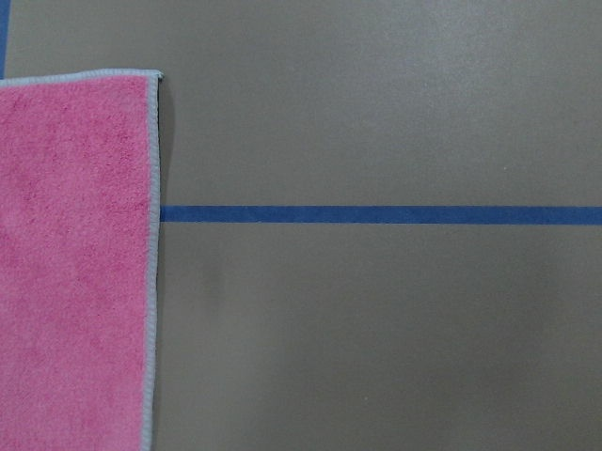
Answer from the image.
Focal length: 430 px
At what distance from the camera does the surface at (69, 170) appear?
(A) 277 mm
(B) 391 mm
(A)
How far away from the viewer does the surface at (178, 104) sit?
(A) 273 mm
(B) 532 mm
(A)
How far back from the lens is the surface at (377, 240)?
(A) 141 mm
(B) 246 mm
(C) 81 mm
(D) 427 mm
(B)
Give me the range from the camera to the surface at (440, 224).
(A) 146 mm
(B) 398 mm
(C) 241 mm
(D) 657 mm
(C)
Roughly how far is the surface at (237, 175) from the surface at (377, 240) in the actual scene?
(A) 62 mm
(B) 92 mm
(C) 42 mm
(D) 136 mm
(B)
